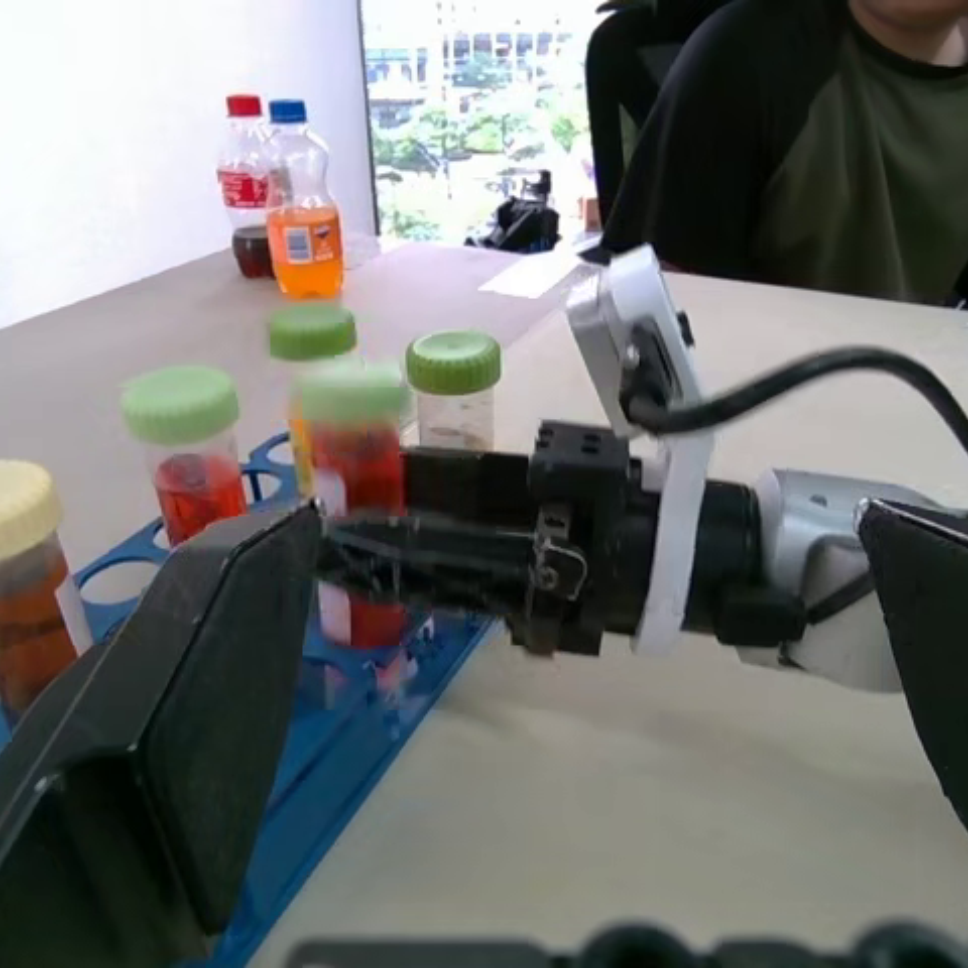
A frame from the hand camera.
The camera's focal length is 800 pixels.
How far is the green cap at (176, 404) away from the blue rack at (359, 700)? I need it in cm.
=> 11.0cm
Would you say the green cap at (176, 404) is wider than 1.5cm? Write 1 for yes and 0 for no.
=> 1
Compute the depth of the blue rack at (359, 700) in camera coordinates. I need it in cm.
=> 25.6cm
